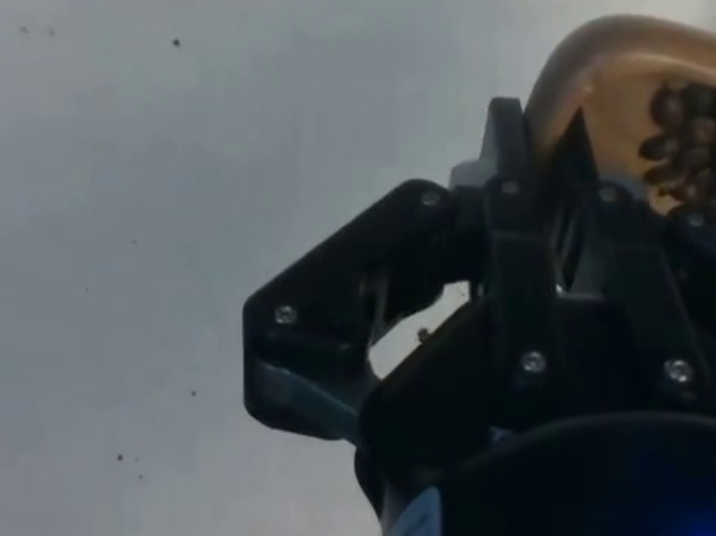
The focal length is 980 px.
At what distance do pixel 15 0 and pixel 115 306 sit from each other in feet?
0.491

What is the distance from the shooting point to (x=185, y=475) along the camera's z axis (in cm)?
54.4

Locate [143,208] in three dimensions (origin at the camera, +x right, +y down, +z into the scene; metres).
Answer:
(-0.098, -0.027, 0.460)

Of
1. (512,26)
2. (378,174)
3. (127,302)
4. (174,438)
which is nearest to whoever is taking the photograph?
(512,26)

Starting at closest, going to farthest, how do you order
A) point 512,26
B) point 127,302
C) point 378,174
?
point 512,26 < point 378,174 < point 127,302

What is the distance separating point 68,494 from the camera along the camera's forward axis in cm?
55.4

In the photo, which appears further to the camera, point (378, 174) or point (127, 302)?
point (127, 302)

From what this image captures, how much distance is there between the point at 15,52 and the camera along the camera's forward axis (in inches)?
16.74

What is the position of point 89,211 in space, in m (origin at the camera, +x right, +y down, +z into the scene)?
(-0.123, -0.026, 0.462)

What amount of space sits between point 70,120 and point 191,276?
0.296 feet

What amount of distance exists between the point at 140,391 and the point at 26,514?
4.50 inches

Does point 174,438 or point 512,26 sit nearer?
point 512,26

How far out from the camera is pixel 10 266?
479 mm

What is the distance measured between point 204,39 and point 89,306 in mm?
151

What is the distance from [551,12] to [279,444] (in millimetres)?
265

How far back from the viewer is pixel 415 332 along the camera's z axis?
488 millimetres

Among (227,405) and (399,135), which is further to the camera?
(227,405)

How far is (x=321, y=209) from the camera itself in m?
0.457

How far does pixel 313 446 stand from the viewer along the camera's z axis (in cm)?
52.8

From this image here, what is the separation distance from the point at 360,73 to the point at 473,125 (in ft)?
0.178

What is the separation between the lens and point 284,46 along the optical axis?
418mm

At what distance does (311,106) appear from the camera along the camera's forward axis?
431 millimetres

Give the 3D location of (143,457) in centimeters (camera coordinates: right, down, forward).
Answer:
(-11.6, 10.2, 53.8)
